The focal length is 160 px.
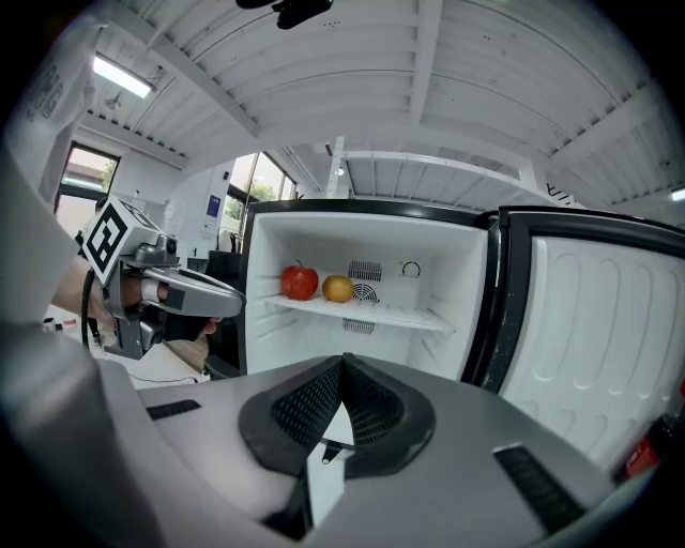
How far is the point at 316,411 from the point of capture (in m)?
0.071

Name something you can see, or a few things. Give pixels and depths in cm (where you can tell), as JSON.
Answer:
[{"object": "red apple", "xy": [299, 280], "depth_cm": 30.8}, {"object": "fridge shelf", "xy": [374, 313]}, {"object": "fridge door", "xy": [599, 333]}, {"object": "yellow fruit", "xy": [337, 287], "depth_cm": 32.9}]

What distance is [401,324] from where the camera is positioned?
0.807ft

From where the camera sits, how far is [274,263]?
0.318 metres

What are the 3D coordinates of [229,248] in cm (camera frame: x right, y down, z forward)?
(-258.4, -57.6, 324.1)

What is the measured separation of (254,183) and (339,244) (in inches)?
200.28

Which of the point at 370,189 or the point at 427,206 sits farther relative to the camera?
the point at 370,189

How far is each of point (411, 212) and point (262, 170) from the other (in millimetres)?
5658

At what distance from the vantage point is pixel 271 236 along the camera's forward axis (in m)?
0.294

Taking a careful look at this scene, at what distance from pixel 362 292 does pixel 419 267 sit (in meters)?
0.162

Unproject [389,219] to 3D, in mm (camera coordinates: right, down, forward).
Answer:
(64, -75, 213)

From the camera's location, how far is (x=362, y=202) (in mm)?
219

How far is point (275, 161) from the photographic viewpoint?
436.4cm

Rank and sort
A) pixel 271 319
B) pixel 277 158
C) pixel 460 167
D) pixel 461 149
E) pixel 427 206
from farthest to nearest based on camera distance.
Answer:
pixel 277 158 → pixel 461 149 → pixel 460 167 → pixel 271 319 → pixel 427 206

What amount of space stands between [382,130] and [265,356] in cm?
206.1

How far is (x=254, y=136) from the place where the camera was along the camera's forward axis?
1585 mm

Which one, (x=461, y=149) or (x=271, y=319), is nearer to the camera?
(x=271, y=319)

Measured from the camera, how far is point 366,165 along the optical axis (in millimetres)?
926
